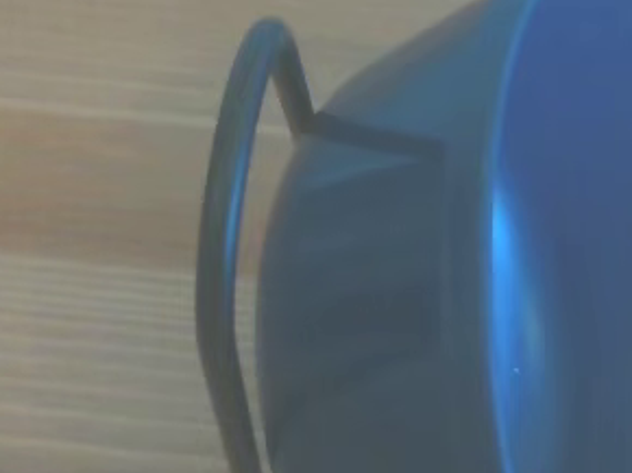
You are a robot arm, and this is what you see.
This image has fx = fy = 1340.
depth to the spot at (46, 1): 32.1 cm
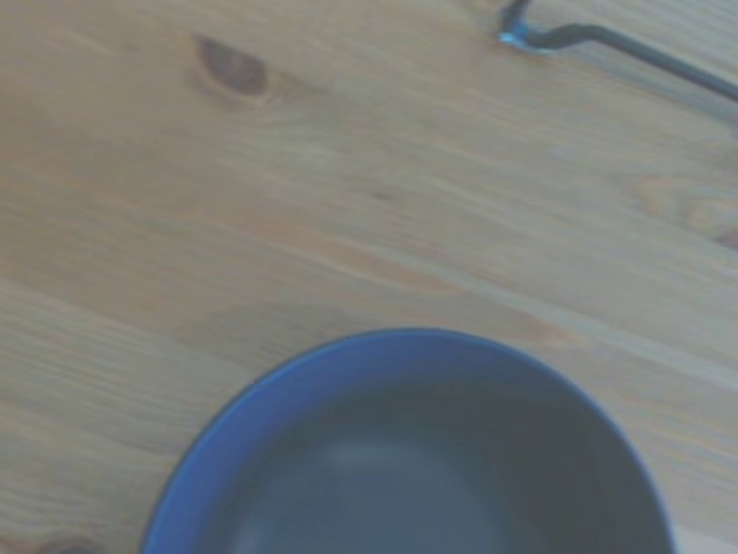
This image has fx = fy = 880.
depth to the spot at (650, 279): 28.2 cm
